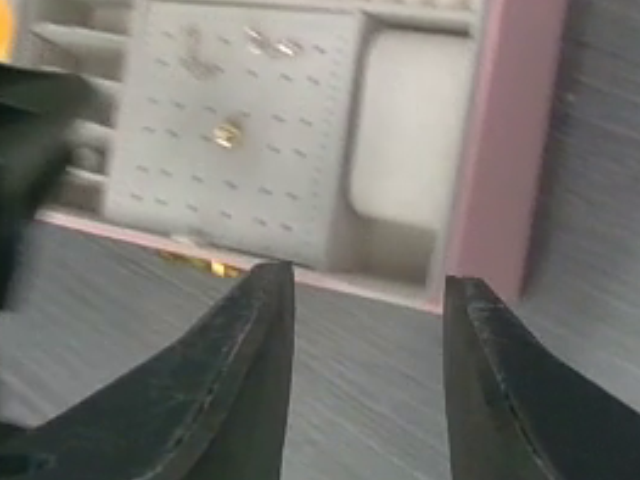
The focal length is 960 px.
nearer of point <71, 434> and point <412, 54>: Point <71, 434>.
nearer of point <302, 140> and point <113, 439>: Point <113, 439>.
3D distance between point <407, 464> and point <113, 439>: 0.352m.
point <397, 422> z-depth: 0.424m.
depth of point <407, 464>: 0.421m.
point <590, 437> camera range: 0.082m.
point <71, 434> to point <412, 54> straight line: 0.272m.
